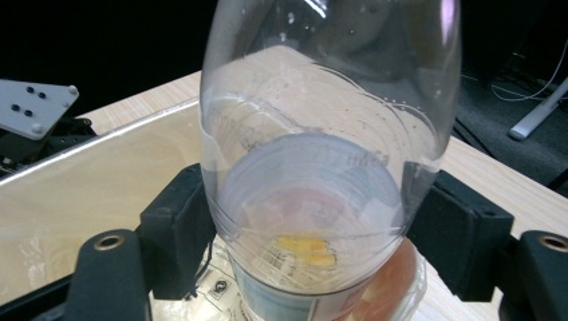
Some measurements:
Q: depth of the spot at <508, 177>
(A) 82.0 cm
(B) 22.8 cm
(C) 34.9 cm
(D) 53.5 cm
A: (C)
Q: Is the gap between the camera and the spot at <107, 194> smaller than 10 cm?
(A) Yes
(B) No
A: (B)
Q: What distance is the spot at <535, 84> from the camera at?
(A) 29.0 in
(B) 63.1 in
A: (B)
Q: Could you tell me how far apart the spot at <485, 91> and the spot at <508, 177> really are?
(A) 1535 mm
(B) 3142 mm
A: (A)
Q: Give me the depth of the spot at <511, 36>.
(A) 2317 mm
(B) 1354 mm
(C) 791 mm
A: (B)
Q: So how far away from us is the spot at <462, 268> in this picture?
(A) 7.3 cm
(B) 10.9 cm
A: (A)
